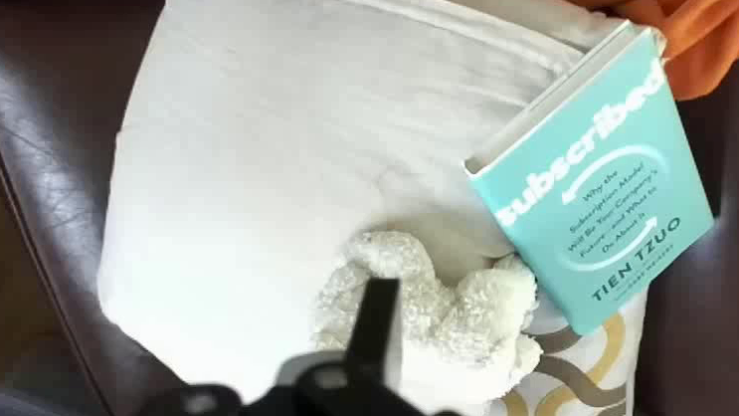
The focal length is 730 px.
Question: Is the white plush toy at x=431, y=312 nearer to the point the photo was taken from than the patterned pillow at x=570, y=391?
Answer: yes

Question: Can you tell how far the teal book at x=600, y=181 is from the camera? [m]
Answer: about 0.532 meters

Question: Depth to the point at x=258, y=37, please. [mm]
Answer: about 649 millimeters

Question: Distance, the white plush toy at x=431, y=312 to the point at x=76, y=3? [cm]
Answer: about 50.9 centimeters

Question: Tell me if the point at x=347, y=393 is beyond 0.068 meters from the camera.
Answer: yes

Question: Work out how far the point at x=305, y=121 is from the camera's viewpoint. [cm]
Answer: about 60.9 centimeters

